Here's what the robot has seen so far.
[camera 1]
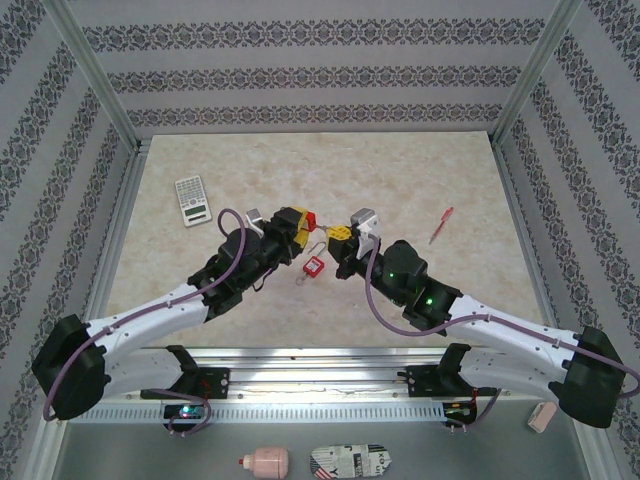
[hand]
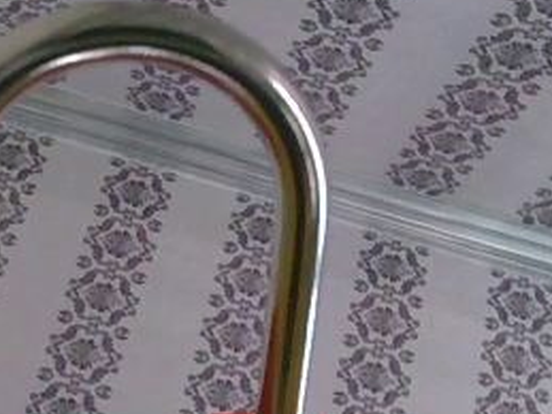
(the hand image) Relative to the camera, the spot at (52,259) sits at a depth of 79.1 centimetres.
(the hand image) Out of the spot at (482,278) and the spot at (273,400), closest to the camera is the spot at (273,400).
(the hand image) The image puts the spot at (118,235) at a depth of 82.1 centimetres.
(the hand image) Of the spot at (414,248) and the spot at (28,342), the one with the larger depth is the spot at (414,248).
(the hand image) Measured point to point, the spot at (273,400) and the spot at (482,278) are 84.9 centimetres apart.
